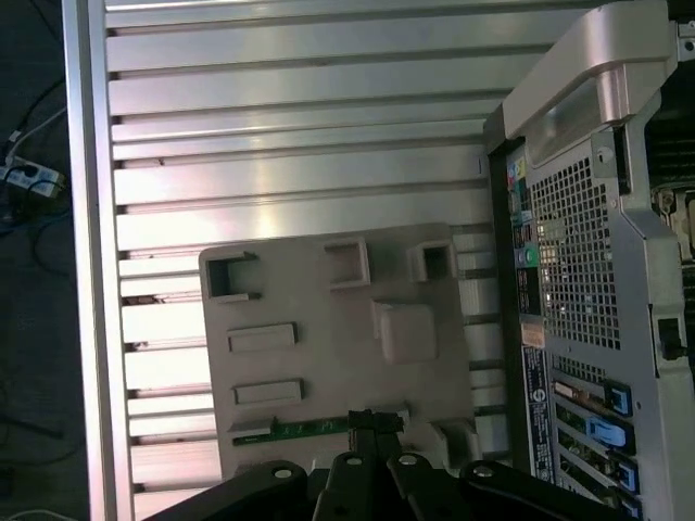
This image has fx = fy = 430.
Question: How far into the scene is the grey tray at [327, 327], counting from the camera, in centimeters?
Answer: It's 36.2 centimeters away.

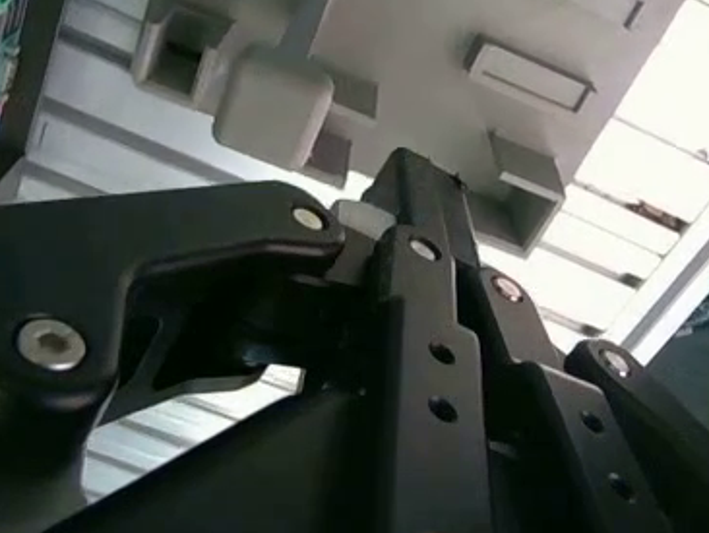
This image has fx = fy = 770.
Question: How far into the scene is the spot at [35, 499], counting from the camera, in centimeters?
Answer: It's 7.3 centimeters away.

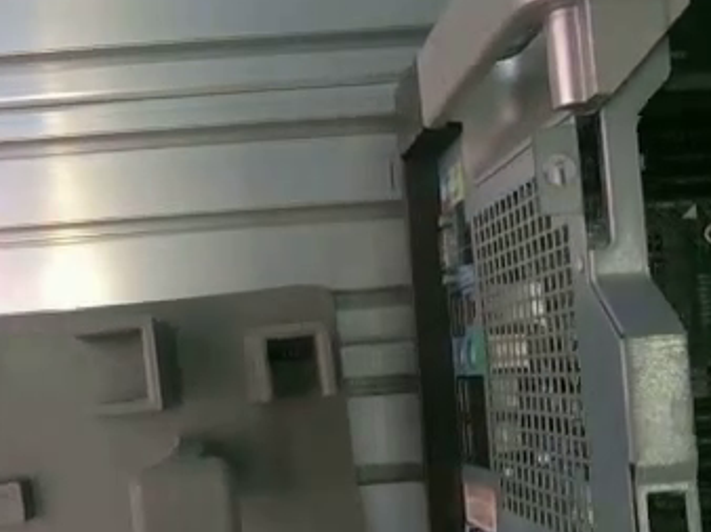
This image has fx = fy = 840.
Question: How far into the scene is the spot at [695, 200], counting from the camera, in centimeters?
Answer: It's 39.0 centimeters away.

